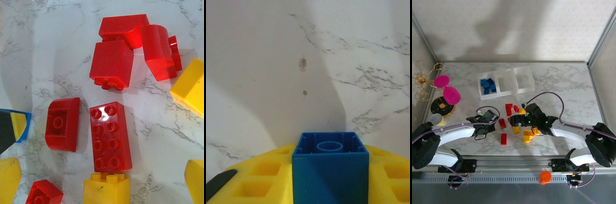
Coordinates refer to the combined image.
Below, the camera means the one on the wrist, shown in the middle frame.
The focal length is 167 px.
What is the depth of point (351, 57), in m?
0.098
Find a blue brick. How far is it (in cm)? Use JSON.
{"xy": [330, 170], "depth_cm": 6.9}
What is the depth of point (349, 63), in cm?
9.8
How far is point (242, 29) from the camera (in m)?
0.089
